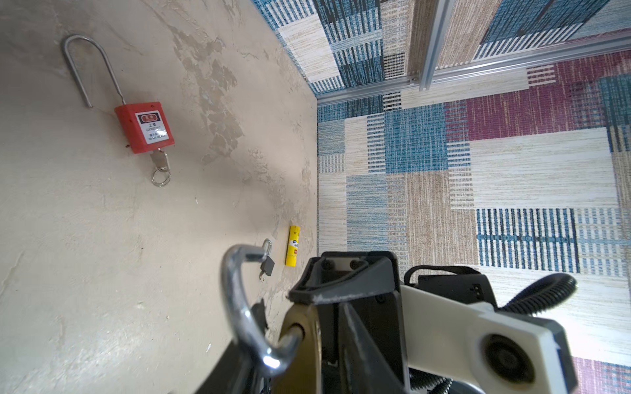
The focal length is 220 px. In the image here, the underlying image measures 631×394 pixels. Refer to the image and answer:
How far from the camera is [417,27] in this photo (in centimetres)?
57.7

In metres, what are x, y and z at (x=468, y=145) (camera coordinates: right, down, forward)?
(0.531, -0.132, 0.704)

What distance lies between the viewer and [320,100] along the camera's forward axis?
898 millimetres

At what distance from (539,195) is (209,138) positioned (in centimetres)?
86.6

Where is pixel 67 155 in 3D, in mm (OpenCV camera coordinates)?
(-203, -28, 191)

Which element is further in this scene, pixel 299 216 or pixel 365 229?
pixel 365 229

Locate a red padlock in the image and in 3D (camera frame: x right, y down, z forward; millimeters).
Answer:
(145, 128), at (-165, -60, 232)

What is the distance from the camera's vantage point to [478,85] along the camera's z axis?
710 mm

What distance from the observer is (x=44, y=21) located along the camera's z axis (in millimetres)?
179

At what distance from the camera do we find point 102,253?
211 mm

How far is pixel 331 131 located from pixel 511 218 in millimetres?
629

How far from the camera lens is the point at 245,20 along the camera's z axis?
43.7 cm

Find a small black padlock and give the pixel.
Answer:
(267,264)

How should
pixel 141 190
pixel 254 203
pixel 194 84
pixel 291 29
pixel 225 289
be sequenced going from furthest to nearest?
pixel 291 29, pixel 254 203, pixel 194 84, pixel 141 190, pixel 225 289

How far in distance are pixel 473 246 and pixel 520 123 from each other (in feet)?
1.214

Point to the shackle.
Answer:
(239, 307)

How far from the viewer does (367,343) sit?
0.070 m

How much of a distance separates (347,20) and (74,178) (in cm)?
62.0

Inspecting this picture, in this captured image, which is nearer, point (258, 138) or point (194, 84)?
point (194, 84)

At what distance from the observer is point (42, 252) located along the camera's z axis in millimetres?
175
